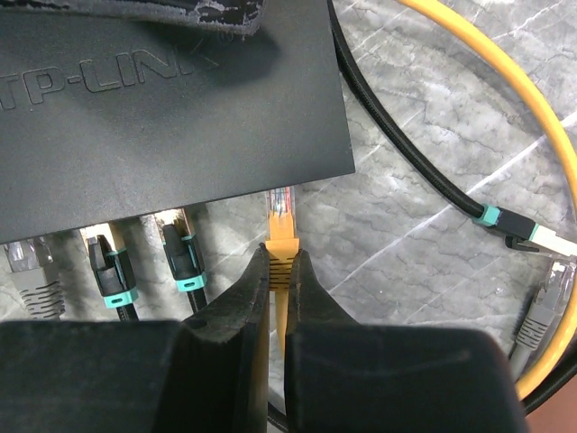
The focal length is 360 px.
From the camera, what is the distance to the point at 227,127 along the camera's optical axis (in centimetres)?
12.3

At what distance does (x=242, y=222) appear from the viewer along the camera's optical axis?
0.505 feet

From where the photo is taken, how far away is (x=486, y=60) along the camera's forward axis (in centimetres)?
13.9

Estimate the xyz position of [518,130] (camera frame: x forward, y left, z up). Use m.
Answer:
(0.155, -0.098, 0.037)

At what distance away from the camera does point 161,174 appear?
0.407 feet

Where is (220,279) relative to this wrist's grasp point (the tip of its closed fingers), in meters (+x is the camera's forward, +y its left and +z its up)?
(0.008, 0.028, -0.010)

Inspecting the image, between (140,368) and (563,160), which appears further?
(563,160)

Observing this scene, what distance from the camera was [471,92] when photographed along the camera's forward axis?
0.151 metres

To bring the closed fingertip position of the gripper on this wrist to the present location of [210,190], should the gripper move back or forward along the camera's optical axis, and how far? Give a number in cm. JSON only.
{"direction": "back", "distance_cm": 2.3}

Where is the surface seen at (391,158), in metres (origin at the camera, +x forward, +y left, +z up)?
(0.153, -0.042, 0.024)

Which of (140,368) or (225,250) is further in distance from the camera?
(225,250)

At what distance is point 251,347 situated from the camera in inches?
2.55

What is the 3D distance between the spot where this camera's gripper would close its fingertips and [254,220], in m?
0.021

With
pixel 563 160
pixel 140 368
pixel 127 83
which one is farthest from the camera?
pixel 563 160

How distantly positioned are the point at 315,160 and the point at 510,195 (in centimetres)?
9.6

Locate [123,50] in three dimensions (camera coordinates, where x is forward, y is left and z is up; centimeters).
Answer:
(11.7, 5.7, 5.5)

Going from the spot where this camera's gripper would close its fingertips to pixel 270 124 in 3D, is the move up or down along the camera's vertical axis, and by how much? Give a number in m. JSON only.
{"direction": "up", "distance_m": 0.050}

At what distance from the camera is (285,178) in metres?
0.127

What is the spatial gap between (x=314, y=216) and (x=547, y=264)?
0.114 meters

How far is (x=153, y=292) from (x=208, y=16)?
117 millimetres

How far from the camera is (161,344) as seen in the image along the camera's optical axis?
0.033 meters

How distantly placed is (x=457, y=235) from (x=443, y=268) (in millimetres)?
16

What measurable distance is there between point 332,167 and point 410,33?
0.229ft

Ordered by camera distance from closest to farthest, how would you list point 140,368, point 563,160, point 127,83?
1. point 140,368
2. point 127,83
3. point 563,160

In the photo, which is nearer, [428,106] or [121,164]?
[121,164]

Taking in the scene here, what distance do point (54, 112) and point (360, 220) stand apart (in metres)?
0.122

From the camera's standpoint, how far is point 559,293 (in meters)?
0.165
